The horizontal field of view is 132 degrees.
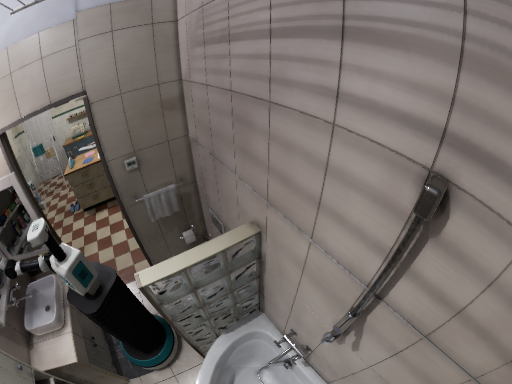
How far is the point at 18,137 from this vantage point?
3.106m

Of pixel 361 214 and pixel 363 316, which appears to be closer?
pixel 361 214

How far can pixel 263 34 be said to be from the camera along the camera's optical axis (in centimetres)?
56.4

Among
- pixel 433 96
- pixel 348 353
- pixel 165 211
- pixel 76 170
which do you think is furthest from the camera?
pixel 76 170

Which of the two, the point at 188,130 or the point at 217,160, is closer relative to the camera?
the point at 217,160

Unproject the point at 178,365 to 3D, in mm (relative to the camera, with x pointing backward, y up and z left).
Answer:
(-1533, -1602, 716)

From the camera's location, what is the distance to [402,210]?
0.417 metres

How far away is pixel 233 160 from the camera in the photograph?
1.050 meters

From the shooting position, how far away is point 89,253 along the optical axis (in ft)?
8.246

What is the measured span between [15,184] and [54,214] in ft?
11.636

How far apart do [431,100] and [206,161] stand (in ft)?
4.189

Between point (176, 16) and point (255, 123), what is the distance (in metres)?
1.021

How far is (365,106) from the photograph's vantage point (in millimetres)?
411

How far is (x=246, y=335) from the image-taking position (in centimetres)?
141.2

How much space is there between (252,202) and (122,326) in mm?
1220

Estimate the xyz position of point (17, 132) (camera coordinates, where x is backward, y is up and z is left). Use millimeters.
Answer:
(-3067, 1470, 5891)

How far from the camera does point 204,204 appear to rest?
1.827 meters

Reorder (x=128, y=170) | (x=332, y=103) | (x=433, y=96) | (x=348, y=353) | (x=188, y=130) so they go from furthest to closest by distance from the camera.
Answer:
(x=188, y=130), (x=128, y=170), (x=348, y=353), (x=332, y=103), (x=433, y=96)

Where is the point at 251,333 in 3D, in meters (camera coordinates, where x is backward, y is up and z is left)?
(-1.424, -1.049, 0.033)

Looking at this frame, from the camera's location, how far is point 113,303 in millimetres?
1055

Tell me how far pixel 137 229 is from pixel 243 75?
1.509m

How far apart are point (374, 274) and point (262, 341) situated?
1338 mm

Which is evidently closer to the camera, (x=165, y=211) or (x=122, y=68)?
(x=122, y=68)
